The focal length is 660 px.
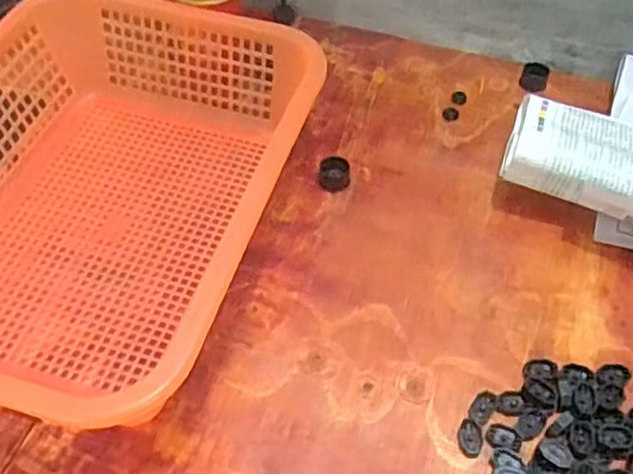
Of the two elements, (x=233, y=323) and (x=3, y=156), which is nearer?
(x=233, y=323)

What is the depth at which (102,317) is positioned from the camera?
0.466 m

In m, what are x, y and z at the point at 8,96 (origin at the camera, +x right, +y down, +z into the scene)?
(-0.235, -0.107, 0.514)

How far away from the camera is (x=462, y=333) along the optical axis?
45.5 centimetres

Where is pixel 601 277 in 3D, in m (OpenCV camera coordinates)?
(0.212, 0.030, 0.482)

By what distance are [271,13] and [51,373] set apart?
16.43 inches

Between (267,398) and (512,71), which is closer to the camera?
(267,398)

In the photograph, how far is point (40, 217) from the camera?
508 millimetres

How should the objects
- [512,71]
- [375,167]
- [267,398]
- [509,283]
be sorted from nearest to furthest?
[267,398]
[509,283]
[375,167]
[512,71]

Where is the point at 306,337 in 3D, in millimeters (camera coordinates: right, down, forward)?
(-7, 69, 456)

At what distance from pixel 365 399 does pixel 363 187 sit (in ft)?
0.598

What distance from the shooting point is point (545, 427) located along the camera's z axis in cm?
40.6

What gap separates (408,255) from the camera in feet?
1.620

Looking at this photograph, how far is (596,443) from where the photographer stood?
39.6 centimetres

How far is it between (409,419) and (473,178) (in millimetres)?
217

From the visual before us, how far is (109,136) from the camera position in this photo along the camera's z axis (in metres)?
0.572

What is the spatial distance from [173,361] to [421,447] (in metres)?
0.165

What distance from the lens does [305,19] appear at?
0.678 metres

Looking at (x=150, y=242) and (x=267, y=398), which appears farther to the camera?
(x=150, y=242)

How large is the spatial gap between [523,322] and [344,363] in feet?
0.427

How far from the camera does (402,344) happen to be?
0.450 m

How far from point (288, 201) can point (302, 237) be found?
3.8cm

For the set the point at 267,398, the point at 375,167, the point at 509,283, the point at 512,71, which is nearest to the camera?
the point at 267,398
